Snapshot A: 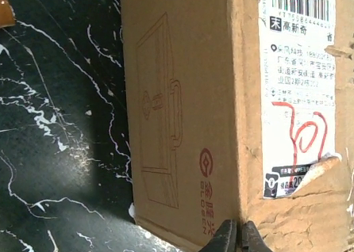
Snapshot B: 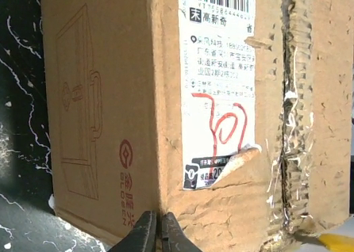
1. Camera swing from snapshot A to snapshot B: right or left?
Right
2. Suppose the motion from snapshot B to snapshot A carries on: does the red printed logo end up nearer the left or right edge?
Right
